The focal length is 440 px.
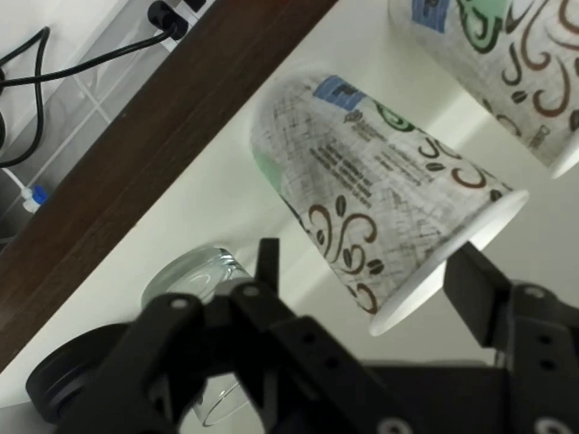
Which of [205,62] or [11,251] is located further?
[11,251]

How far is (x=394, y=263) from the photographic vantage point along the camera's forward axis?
16.7 centimetres

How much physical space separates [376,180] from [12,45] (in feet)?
2.739

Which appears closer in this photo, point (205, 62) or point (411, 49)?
point (205, 62)

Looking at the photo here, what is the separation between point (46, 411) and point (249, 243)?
0.532 feet

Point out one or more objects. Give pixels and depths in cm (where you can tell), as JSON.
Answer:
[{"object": "bottom shelf", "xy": [201, 199], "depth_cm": 24.2}, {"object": "glass", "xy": [195, 274]}]

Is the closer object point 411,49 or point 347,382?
point 347,382

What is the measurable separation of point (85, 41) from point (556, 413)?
847 mm

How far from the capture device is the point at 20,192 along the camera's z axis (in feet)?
2.421

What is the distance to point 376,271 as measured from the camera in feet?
0.568

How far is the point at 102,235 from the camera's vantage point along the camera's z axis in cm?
22.8

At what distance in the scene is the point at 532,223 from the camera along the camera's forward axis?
43.8cm

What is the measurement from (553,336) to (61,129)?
2.618 ft

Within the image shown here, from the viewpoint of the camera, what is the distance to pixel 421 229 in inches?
6.43

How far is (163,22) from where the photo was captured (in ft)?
2.069

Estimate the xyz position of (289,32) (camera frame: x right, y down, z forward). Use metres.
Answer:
(0.000, -0.086, 0.207)

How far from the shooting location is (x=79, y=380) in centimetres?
25.4

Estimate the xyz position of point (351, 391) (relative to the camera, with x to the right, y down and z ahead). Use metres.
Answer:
(0.011, 0.030, 0.077)
